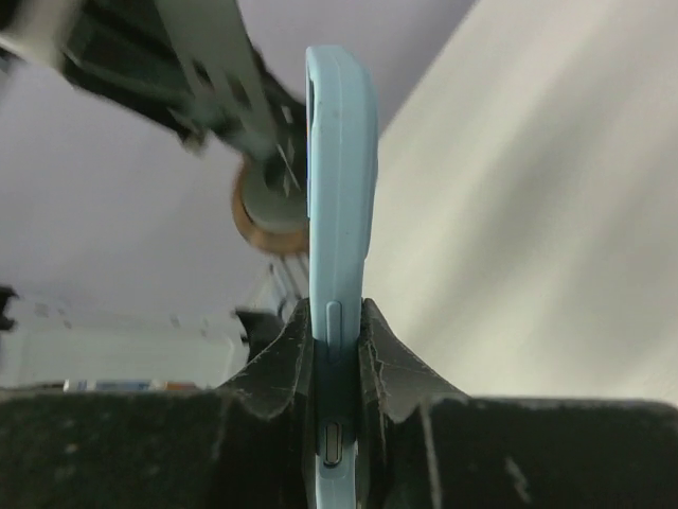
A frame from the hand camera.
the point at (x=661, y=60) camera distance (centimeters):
38.0
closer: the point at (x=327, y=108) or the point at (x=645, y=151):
point at (x=327, y=108)
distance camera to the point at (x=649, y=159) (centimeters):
35.7
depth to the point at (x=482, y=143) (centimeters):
50.7
